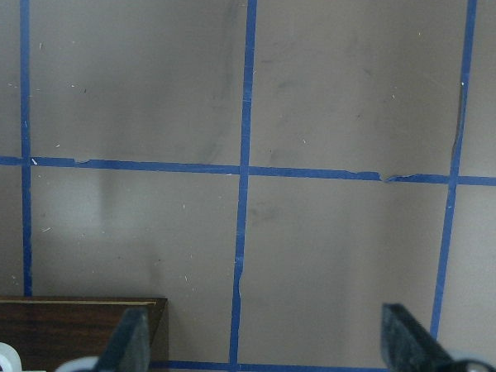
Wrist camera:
By how much should the gripper move forward to bring its tips level with the blue tape grid at (x=247, y=171)?
=> 276 millimeters
How far is the blue tape grid at (x=247, y=171) from the tool's pointing line, up or down, in the wrist camera image?
=> up: 33 millimeters
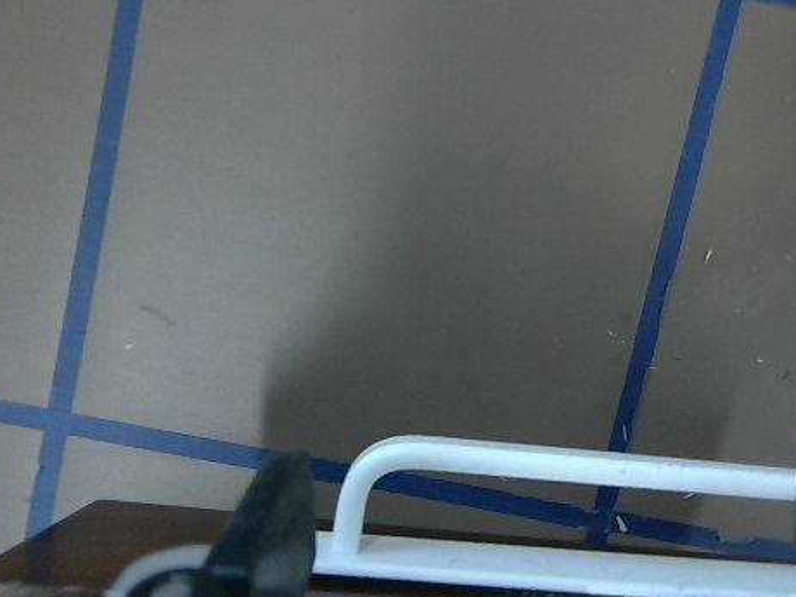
By how much should the gripper move forward to bring its tips level with the white bar handle at (x=570, y=464)?
=> 59 millimeters
How far is the white bar handle at (x=570, y=464) from the tool's pointing line, up or down, in the wrist camera image?
=> down: 30 millimeters
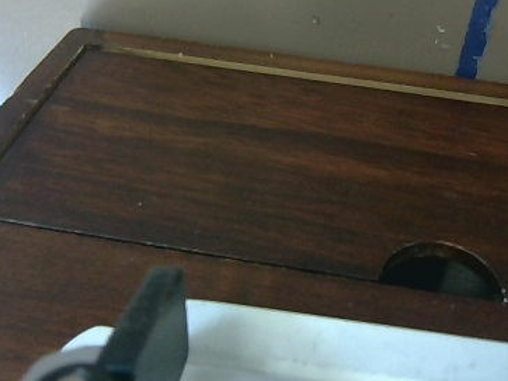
By how much should the gripper move forward to bring its tips level with the handle at (x=366, y=371)?
=> 12 millimeters
How far is the handle at (x=366, y=371) from the tool's pointing line, up or down, in the wrist camera image?
=> down: 36 millimeters
